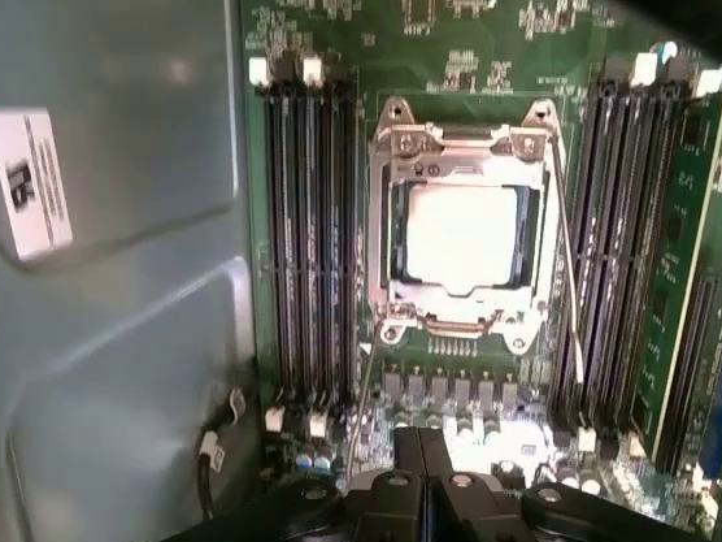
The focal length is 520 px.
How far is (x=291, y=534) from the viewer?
9.9cm

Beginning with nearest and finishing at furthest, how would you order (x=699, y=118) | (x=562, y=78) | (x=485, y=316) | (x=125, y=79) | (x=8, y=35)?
(x=8, y=35)
(x=125, y=79)
(x=699, y=118)
(x=562, y=78)
(x=485, y=316)

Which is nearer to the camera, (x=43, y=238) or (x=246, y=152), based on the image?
(x=43, y=238)

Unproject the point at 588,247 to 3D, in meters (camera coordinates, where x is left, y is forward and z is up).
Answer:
(-0.091, 0.201, 0.009)

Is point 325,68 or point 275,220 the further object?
point 275,220

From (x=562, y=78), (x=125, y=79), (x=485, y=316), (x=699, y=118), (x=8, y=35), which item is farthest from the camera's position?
(x=485, y=316)

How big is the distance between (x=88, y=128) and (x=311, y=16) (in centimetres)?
10.4

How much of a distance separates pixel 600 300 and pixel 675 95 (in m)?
0.080

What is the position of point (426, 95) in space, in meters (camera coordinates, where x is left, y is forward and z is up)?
(-0.025, 0.199, 0.067)

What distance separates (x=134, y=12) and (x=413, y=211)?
112 millimetres

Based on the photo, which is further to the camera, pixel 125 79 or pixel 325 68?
pixel 325 68

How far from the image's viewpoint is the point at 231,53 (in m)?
0.202

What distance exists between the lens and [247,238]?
0.736 feet

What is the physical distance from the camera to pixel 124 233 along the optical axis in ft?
0.476

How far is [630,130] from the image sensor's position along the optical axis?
0.186 m

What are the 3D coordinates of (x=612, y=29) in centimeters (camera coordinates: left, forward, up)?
(-9.0, 18.1, 8.7)

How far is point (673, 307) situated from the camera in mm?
179

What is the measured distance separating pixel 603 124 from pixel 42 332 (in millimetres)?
189

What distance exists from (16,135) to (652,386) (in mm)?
214

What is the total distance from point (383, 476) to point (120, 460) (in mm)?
85

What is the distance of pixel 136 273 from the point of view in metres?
0.152

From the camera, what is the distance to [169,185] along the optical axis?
0.166 metres

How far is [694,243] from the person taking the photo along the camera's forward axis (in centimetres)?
16.6
